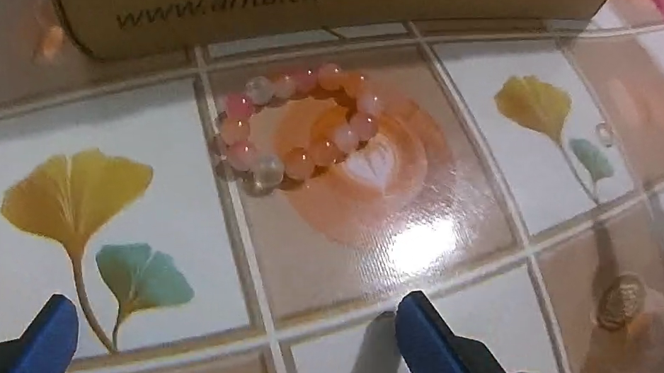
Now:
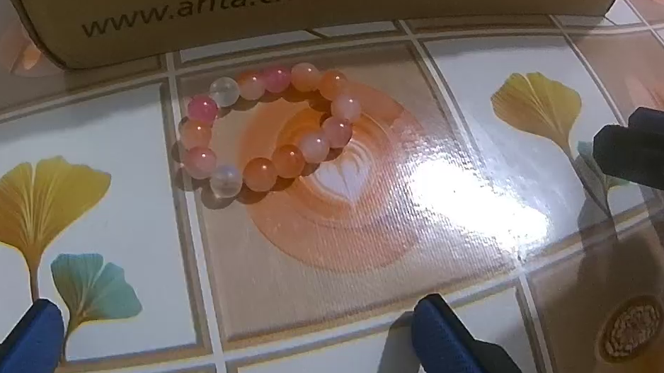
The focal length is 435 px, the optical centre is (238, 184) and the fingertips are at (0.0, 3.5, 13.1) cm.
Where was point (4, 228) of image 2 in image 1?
[41, 220]
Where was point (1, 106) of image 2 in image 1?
[23, 96]
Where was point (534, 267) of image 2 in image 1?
[539, 247]
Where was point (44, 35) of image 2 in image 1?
[76, 25]
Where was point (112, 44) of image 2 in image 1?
[142, 37]
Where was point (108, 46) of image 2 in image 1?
[139, 38]
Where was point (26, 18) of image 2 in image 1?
[59, 6]
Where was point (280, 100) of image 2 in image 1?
[309, 97]
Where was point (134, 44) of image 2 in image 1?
[163, 37]
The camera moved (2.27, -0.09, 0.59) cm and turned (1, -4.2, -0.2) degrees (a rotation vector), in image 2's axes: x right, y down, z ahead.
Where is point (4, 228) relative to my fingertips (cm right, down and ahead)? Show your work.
In image 1: (41, 220)
Lens distortion: too large to triangulate
Depth by eye ≈ 12.8 cm
Right of the camera ≈ -7.7 cm
Down from the camera ≈ 1.5 cm
Offset = (right, down, depth) - fingertips = (-7.7, 1.5, 12.8) - (0.0, 3.5, 13.1) = (-7.7, -2.0, -0.3) cm
Is that point where the fingertips would close? no
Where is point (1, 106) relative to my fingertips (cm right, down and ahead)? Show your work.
In image 1: (23, 96)
Lens distortion: too large to triangulate
Depth by eye ≈ 15.3 cm
Right of the camera ≈ -9.4 cm
Down from the camera ≈ -3.1 cm
Offset = (right, down, depth) - fingertips = (-9.4, -3.1, 15.3) - (0.0, 3.5, 13.1) = (-9.4, -6.6, 2.2) cm
Is that point where the fingertips would close? no
